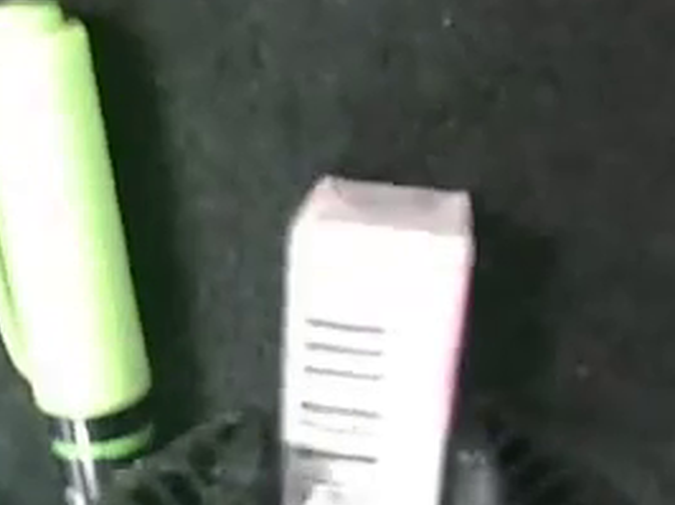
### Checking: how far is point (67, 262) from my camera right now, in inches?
4.5 inches

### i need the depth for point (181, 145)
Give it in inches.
4.8 inches

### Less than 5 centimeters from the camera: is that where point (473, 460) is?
No

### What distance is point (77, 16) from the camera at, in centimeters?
11.9 centimeters

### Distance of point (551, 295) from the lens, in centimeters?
12.3 centimeters

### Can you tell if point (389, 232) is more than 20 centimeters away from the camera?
No

